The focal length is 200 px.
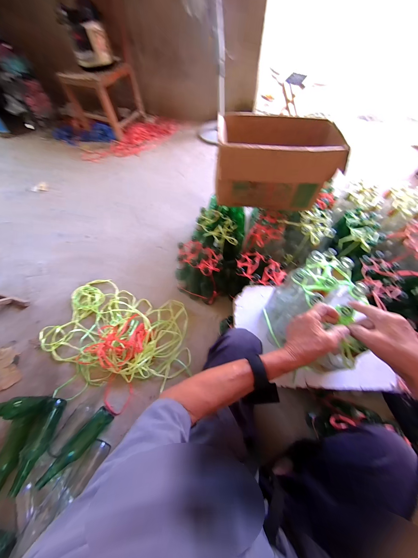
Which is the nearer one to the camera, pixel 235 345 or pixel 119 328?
pixel 235 345

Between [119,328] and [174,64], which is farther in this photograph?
[174,64]

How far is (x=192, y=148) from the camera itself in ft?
5.246

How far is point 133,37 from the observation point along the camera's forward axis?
4.579 ft

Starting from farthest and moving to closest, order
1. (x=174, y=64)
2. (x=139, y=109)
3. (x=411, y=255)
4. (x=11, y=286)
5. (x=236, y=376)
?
1. (x=139, y=109)
2. (x=174, y=64)
3. (x=11, y=286)
4. (x=411, y=255)
5. (x=236, y=376)

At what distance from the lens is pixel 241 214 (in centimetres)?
105.1

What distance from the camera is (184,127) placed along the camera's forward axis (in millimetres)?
1707

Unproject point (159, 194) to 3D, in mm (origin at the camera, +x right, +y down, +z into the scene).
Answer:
(-357, -603, 1402)

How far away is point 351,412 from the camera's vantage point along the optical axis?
58.8cm

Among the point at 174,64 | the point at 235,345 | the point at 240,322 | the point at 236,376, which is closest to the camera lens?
the point at 236,376

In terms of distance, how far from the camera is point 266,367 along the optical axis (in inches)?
13.63

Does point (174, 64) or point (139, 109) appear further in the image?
point (139, 109)

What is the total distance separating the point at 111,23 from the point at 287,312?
7.288 ft

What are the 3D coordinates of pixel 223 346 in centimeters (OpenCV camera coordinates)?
(3.6, 16.2, 47.6)

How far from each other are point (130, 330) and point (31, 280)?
2.325ft

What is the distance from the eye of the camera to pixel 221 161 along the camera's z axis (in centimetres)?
73.3

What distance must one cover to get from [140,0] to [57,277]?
1.831m

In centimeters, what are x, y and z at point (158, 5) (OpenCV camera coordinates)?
(-32.6, -177.1, 127.3)

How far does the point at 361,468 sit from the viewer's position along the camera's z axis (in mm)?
392

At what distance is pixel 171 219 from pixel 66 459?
118.4 cm

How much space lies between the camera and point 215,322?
92.4cm

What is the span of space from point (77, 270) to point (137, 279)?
35.1 cm

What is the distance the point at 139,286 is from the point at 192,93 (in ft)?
5.512
